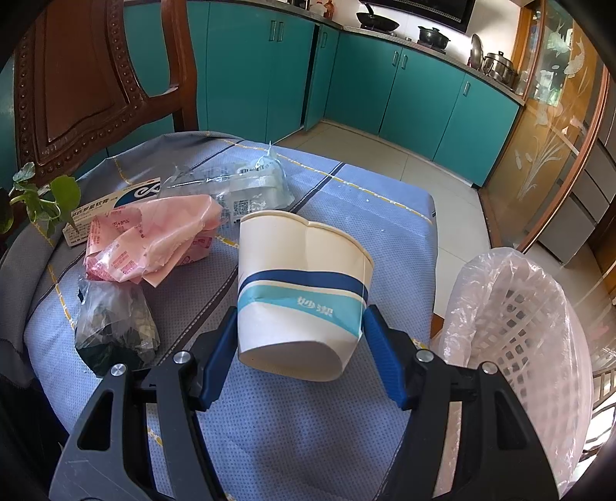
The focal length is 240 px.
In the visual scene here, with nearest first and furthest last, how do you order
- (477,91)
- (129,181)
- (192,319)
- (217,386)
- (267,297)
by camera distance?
(217,386) → (267,297) → (192,319) → (129,181) → (477,91)

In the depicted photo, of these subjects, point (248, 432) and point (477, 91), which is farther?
point (477, 91)

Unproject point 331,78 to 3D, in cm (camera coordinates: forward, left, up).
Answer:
(131.6, -18.4, 118.4)

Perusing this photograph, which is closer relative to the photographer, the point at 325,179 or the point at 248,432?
the point at 248,432

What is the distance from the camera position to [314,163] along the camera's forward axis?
307 millimetres

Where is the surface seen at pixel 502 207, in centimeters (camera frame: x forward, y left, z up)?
(98.6, -112.3, 23.9)

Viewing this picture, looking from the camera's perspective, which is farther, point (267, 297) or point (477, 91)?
point (477, 91)

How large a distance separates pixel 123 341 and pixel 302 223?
13.2 cm

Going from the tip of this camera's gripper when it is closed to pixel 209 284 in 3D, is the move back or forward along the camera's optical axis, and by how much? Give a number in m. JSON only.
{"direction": "forward", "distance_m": 0.041}

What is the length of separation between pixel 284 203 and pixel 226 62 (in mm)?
750

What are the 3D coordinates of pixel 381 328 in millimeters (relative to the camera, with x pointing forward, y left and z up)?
(93, -32, -33)

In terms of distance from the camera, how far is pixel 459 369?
0.219 ft

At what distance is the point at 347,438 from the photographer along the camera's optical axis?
10.7cm

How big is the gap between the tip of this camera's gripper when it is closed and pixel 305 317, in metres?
0.035

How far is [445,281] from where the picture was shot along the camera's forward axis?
78.6 centimetres

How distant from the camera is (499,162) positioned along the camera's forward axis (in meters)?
1.103

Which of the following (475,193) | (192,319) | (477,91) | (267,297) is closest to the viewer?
(267,297)

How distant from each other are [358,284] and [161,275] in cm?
11.7

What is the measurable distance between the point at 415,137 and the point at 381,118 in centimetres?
26.5

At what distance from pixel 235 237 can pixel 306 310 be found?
12.8 cm

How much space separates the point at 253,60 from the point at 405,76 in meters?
1.008

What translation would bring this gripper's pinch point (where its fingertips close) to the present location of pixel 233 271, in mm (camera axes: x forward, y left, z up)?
(51, 58, 19)

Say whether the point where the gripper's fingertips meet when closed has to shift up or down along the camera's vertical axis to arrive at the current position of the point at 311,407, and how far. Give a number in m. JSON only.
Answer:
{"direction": "down", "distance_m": 0.058}

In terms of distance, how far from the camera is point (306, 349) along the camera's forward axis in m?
0.089

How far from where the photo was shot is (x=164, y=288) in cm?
16.2

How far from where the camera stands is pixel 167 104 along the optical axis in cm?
26.2

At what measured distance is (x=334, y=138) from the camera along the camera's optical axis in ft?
4.666
